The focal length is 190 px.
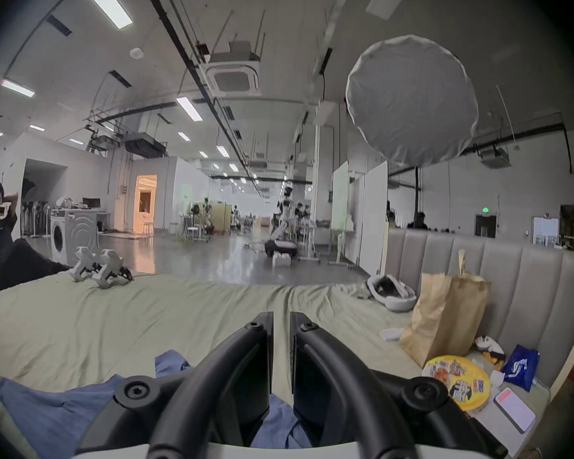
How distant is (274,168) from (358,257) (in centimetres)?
506.4

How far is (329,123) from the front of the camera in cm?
592.4

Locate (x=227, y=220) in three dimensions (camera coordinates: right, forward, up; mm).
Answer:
(-2170, 6810, 328)

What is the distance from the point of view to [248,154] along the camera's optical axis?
289.86 inches

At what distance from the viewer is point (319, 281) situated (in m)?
2.758

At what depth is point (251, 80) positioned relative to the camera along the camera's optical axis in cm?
273.5

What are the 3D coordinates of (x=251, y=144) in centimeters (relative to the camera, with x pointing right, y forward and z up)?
(-140.1, 732.5, 344.9)

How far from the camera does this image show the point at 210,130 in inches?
253.00

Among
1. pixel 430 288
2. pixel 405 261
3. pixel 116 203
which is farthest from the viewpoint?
pixel 116 203

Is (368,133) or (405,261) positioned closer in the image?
(405,261)

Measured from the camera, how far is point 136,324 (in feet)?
1.445

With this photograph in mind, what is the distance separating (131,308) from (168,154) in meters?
7.950

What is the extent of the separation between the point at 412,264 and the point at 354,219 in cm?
320.7

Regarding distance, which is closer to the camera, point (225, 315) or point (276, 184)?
point (225, 315)

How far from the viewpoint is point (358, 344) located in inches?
19.37

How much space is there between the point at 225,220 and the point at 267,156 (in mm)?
3028

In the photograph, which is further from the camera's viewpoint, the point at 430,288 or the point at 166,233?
the point at 166,233

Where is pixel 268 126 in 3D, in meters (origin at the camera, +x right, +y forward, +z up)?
(-0.694, 6.773, 3.982)

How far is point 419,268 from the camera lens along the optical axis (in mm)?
764

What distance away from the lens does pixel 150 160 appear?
6.040 meters

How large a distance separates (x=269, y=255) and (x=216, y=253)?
1.221m

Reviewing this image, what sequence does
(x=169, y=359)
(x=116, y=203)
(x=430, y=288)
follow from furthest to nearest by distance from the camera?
(x=116, y=203), (x=430, y=288), (x=169, y=359)

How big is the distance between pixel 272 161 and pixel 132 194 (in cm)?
569.9
